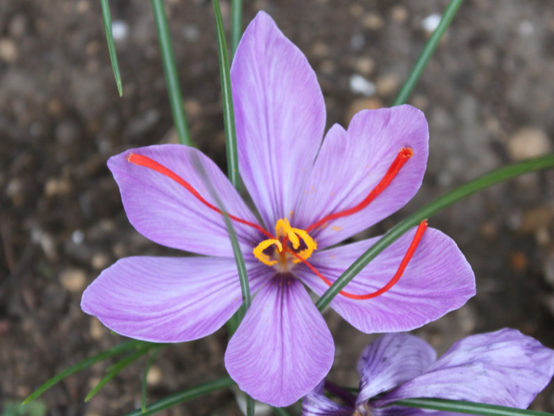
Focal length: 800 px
- Any idea how wide the purple crocus flower @ (x=283, y=234) is, in inches?
= 2.8
- the crocus petal @ (x=274, y=118), width
Answer in inches.
= 0.7
- Can you measure the saffron thread @ (x=188, y=186) to the purple crocus flower @ (x=283, y=234), in inches?
= 1.0
- The crocus petal @ (x=274, y=118) — how long is it, in inches?
= 1.6
